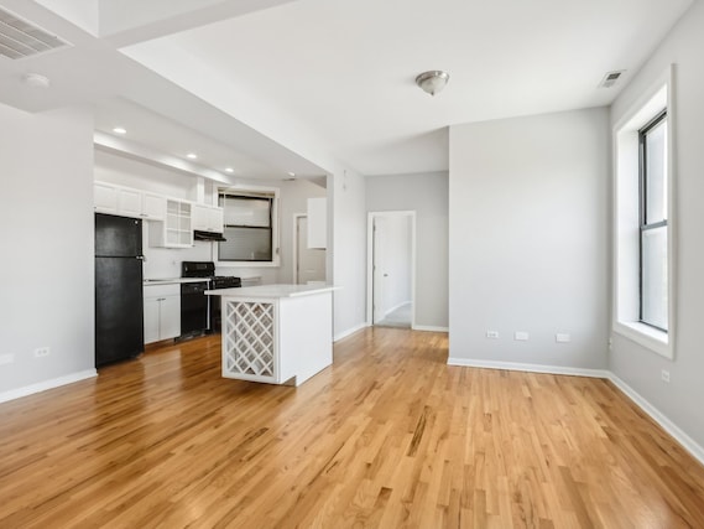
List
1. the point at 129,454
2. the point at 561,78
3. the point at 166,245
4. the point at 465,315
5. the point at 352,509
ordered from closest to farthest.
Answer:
1. the point at 352,509
2. the point at 129,454
3. the point at 561,78
4. the point at 465,315
5. the point at 166,245

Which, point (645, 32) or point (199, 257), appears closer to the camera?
point (645, 32)

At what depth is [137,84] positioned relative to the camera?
275 centimetres

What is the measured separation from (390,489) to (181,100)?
3007mm

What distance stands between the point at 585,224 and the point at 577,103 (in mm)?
1190

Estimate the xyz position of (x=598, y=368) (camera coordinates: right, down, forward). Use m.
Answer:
(2.48, 1.05, 3.93)

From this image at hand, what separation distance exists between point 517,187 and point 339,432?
3.08 metres

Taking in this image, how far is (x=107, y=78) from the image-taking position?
8.81 feet

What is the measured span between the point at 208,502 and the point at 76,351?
9.24 ft

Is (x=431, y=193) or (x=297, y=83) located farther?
(x=431, y=193)

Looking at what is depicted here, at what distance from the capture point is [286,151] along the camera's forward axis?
14.3ft

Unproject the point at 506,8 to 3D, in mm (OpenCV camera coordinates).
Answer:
(932, -1544, 2355)

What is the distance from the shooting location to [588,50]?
2.85 meters

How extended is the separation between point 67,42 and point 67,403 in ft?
8.74

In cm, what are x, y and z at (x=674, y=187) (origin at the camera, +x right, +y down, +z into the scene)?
(212, -50, 256)

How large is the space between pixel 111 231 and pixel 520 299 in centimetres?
457

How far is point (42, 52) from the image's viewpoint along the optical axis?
238 centimetres

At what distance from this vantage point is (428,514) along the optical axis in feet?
5.83

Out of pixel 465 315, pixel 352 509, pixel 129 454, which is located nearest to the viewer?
pixel 352 509

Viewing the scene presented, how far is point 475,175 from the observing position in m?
4.29

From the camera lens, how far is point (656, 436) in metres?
2.56

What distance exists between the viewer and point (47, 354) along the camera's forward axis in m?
3.57

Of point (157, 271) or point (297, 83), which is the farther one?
point (157, 271)
